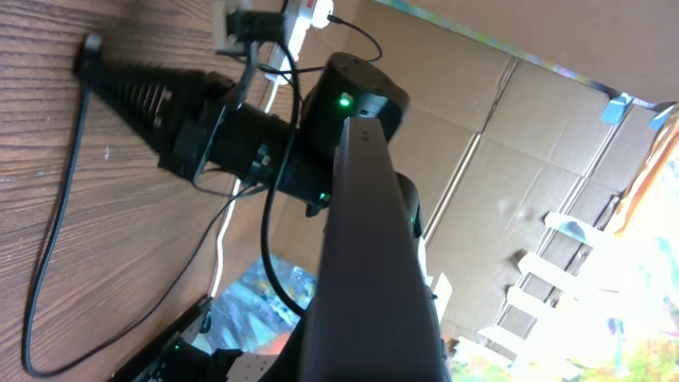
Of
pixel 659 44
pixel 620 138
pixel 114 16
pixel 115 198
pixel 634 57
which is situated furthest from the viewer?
pixel 620 138

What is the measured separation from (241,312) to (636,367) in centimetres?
125.3

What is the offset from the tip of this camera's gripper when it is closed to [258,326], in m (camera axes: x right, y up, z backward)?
(-0.288, -0.443, -1.119)

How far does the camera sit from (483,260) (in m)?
1.027

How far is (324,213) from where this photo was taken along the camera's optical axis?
3.516 feet

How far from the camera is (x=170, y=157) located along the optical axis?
243 mm

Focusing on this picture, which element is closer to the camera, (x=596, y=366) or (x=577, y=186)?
(x=577, y=186)

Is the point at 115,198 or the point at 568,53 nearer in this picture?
the point at 115,198

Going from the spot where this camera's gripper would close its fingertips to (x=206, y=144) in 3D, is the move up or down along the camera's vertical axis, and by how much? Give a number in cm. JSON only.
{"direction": "up", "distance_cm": 6.6}

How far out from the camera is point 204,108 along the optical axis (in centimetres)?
23.3

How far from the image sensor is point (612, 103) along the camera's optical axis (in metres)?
0.886

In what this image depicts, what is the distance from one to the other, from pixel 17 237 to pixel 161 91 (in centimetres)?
15.8

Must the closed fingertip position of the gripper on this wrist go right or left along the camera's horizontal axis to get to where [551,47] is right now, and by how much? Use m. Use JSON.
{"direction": "right", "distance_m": 0.466}

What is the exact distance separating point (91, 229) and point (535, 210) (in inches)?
40.18

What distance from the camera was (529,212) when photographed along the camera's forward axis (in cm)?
97.5

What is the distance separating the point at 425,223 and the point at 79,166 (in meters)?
0.890

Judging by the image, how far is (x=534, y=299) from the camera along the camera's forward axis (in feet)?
3.372

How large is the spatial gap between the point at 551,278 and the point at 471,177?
15.19 inches

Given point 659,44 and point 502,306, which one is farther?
point 502,306

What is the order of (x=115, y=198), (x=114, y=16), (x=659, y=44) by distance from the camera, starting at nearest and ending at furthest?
(x=114, y=16) → (x=115, y=198) → (x=659, y=44)

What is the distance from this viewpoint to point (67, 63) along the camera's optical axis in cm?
23.7

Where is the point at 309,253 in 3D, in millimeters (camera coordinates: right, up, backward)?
(-99, -198, -1109)

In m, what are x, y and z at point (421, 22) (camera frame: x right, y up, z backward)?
(0.218, 0.452, -0.919)

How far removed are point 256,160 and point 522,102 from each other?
88.0 centimetres

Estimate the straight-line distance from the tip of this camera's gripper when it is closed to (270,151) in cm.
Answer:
19.4

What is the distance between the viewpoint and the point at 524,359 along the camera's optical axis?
3.519ft

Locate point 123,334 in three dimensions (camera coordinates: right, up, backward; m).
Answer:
(-0.292, -0.193, -0.461)
